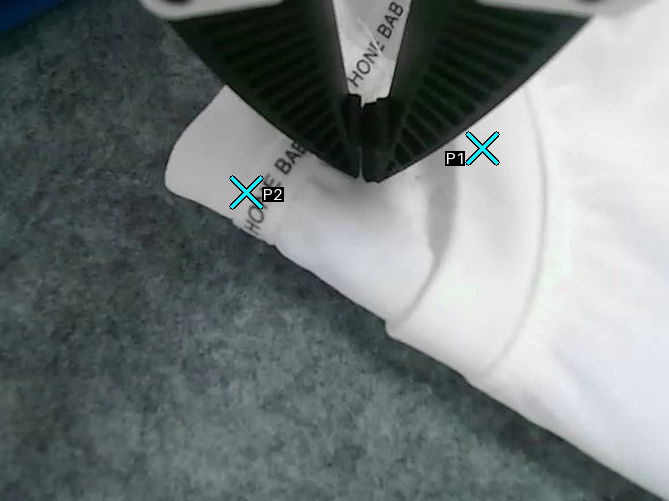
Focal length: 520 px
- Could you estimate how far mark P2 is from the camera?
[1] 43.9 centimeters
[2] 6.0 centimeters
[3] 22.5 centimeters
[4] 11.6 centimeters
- [4] 11.6 centimeters
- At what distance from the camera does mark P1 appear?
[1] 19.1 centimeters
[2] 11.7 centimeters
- [2] 11.7 centimeters
